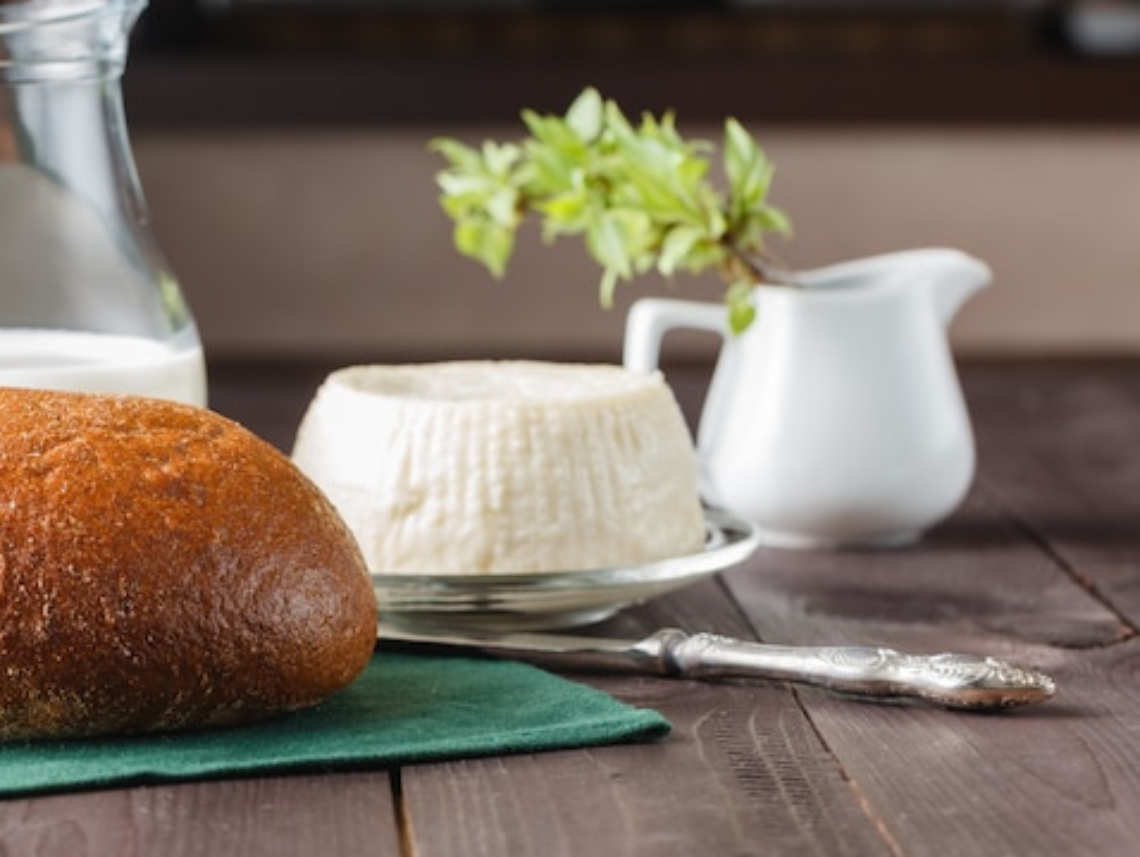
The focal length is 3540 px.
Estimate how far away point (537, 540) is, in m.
1.127
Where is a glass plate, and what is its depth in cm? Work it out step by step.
Pixel: (554, 586)
Opposite edges: (382, 614), (759, 543)
Size in pixels = √((759 - 382)² + (614 - 543)²) = 384 px
Real size ≈ 12.0 cm
Distance = focal length × real size / size in pixels = 3540 × 12.0 / 384 = 110.6 cm
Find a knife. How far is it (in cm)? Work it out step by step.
Pixel: (771, 664)
Opposite edges: (380, 631), (1052, 688)
Size in pixels = √((1052 - 380)² + (688 - 631)²) = 674 px
Real size ≈ 19.8 cm
Distance = focal length × real size / size in pixels = 3540 × 19.8 / 674 = 104.0 cm
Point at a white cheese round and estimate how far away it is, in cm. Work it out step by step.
Pixel: (506, 466)
Opposite edges: (296, 447), (692, 481)
Size in pixels = √((692 - 296)² + (481 - 447)²) = 397 px
Real size ≈ 12.8 cm
Distance = focal length × real size / size in pixels = 3540 × 12.8 / 397 = 114.1 cm
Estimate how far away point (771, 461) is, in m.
1.300
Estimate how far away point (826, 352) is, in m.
1.299
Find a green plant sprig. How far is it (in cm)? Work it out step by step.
Pixel: (621, 199)
Opposite edges: (444, 170), (788, 227)
Size in pixels = √((788 - 444)² + (227 - 170)²) = 349 px
Real size ≈ 12.5 cm
Distance = focal length × real size / size in pixels = 3540 × 12.5 / 349 = 126.8 cm
